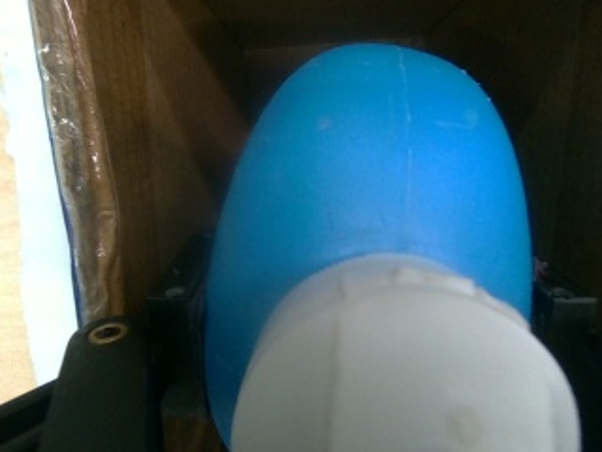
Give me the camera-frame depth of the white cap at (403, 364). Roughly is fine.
5 cm.

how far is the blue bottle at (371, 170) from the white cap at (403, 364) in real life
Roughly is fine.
3 cm.

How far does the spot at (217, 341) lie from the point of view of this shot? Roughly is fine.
8 cm.

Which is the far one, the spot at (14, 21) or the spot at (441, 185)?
The spot at (14, 21).

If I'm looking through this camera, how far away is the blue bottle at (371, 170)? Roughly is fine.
7 cm.

